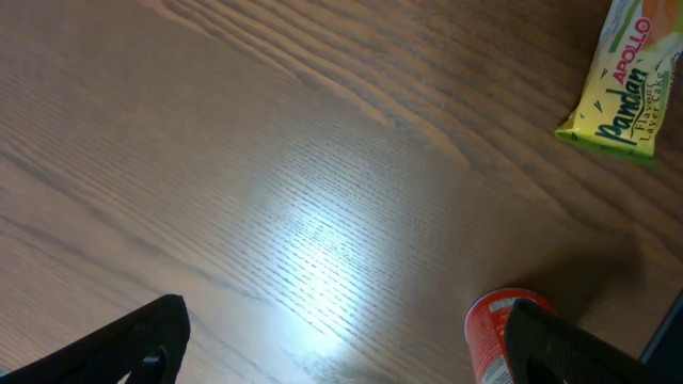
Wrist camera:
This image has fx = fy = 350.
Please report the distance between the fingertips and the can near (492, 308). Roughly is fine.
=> 18 centimeters
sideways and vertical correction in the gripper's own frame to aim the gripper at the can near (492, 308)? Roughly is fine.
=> right 10 centimeters, down 11 centimeters
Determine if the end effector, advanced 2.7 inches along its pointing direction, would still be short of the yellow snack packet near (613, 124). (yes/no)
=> yes
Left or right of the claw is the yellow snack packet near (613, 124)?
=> right
